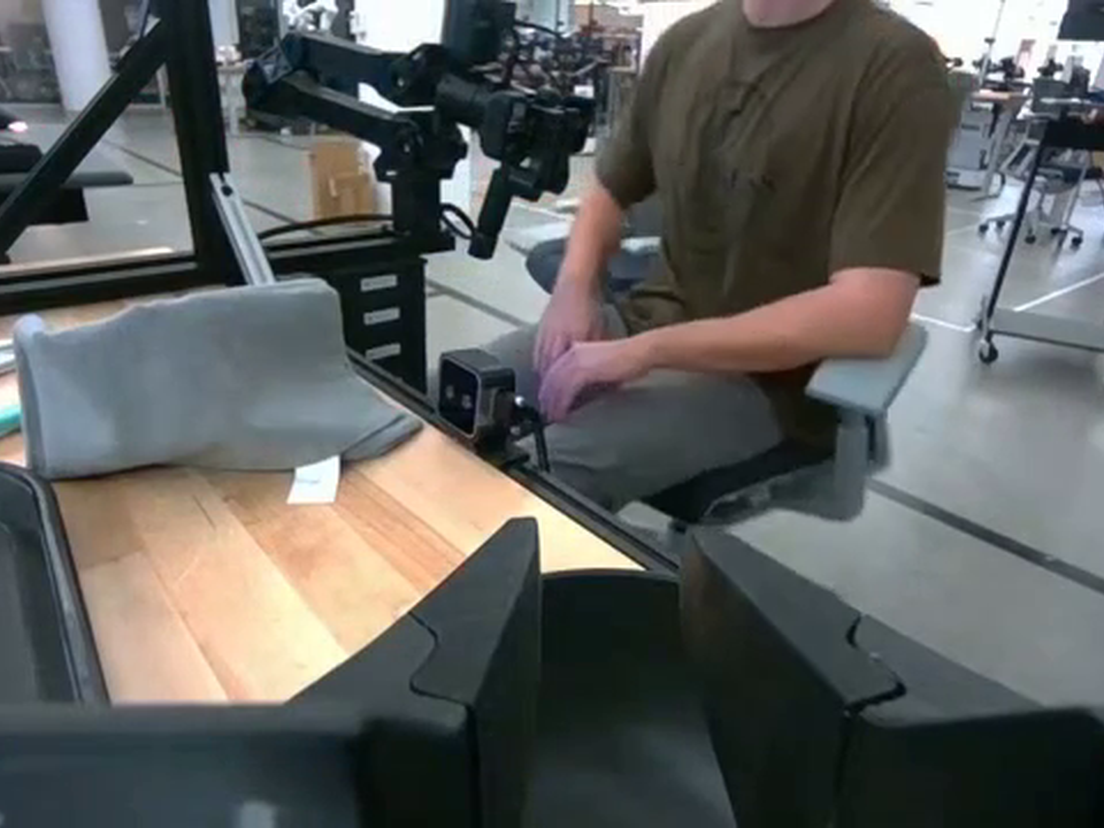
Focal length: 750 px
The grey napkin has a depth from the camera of 422 millimetres.
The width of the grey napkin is 101 millimetres.
